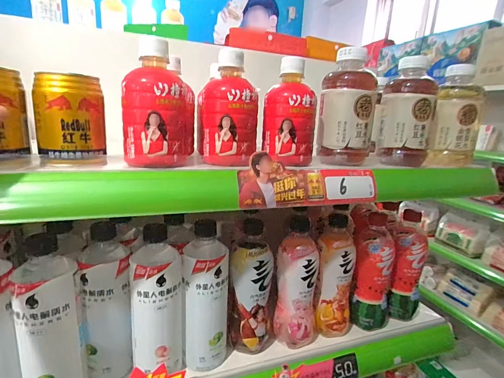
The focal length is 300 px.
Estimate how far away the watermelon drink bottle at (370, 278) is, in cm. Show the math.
Opposite edges: (377, 210), (370, 331)
Real size ≈ 20.8 cm
Size in the image = √((377 - 370)² + (331 - 210)²) = 121 px
Distance from the camera = focal length × real size / size in the image = 300 × 20.8 / 121 = 51.6 cm
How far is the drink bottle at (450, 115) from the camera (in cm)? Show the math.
Opposite edges: (467, 63), (448, 166)
Real size ≈ 15.4 cm
Size in the image = √((467 - 448)² + (166 - 63)²) = 105 px
Distance from the camera = focal length × real size / size in the image = 300 × 15.4 / 105 = 44.0 cm
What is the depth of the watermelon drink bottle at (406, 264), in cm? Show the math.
Opposite edges: (412, 209), (405, 321)
Real size ≈ 20.5 cm
Size in the image = √((412 - 405)² + (321 - 209)²) = 112 px
Distance from the camera = focal length × real size / size in the image = 300 × 20.5 / 112 = 54.9 cm
